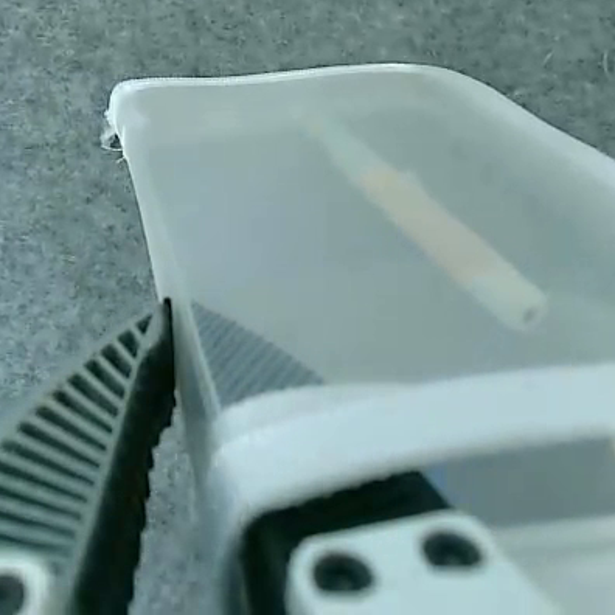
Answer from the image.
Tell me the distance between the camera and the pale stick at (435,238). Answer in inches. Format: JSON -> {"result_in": 7.5}
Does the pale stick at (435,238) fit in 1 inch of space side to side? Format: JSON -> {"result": true}
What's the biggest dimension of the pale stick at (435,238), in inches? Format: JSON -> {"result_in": 3.1}
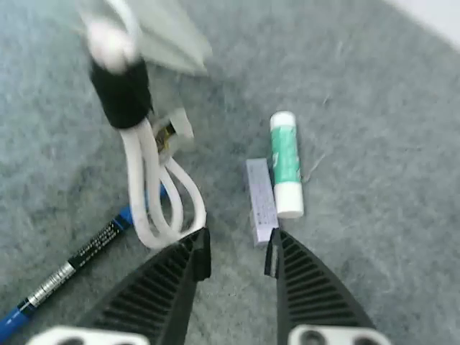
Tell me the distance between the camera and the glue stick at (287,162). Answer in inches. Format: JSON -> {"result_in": 8.9}
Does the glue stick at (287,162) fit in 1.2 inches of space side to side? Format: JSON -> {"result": true}
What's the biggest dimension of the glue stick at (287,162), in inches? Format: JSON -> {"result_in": 3.1}
